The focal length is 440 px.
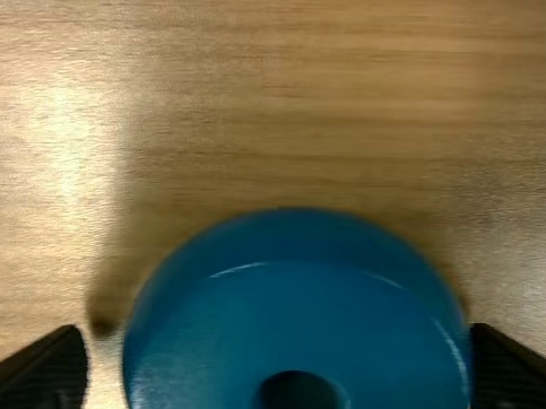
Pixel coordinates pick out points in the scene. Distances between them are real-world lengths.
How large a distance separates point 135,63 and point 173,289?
0.040 meters

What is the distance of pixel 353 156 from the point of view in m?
0.082

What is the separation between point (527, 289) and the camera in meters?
0.093

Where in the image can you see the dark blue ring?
[295, 289]

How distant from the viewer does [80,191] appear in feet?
0.284

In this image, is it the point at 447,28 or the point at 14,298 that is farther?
the point at 14,298

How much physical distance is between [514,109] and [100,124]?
0.076m

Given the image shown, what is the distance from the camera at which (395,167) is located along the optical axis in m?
0.083

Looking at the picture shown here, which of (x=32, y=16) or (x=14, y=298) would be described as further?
(x=14, y=298)

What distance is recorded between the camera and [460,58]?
7.4cm

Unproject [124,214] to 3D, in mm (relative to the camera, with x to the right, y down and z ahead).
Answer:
(-30, 2, 88)

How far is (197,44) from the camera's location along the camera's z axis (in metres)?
0.075

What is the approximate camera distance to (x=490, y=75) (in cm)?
7.5

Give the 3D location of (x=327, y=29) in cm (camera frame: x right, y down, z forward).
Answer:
(0.9, -3.0, 7.3)

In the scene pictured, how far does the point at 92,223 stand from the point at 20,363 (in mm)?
28

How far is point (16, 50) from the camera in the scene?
76 mm
